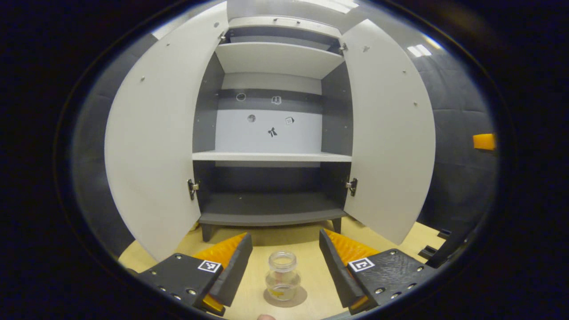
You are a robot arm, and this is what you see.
Operator: does the point at column 256, row 238 sit further than 700mm away from the lens
Yes or no?
Robot: No
Operator: How far off is the point at column 352, row 260 from whoever took this picture in millimeters? No need to be exact.
Robot: 73
Operator: Is the cabinet seen at column 271, row 133 nearer than 1000mm to the camera or not? Yes or no?
Robot: Yes
Operator: I want to know how far the point at column 247, row 227 is from the camera. Use millimeters. No need to be exact.
Robot: 506
Operator: So how far away from us is the point at column 330, row 158 in this picture in millimeters? No need to be exact.
Robot: 378
Operator: How far does the point at column 200, row 159 sit from the point at column 247, row 227 in millimeters? No need to be exact.
Robot: 367
Operator: What is the depth value of the point at column 200, row 159 in millimeters? No need to be exact.
Robot: 320
Operator: Between the point at column 330, row 158 and the cabinet seen at column 271, row 133, what's the distance in millimeters? No need to be exact.
Robot: 346
